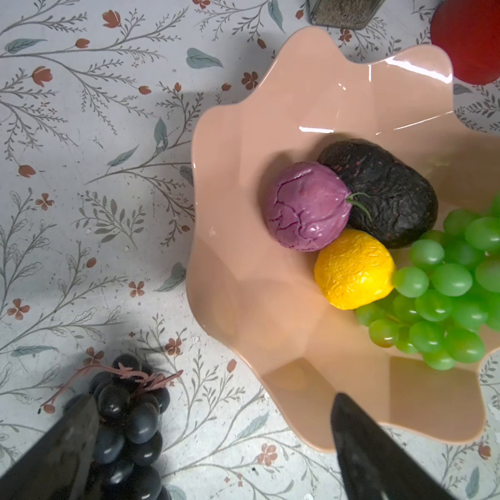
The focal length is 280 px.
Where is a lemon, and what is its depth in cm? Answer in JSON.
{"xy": [355, 268], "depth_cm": 18.3}
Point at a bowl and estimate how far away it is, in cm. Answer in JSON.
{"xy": [319, 99], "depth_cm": 20.9}
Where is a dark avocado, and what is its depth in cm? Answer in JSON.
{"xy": [400, 202], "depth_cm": 18.5}
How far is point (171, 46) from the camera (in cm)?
24.2
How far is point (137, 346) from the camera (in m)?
0.209
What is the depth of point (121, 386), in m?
0.164
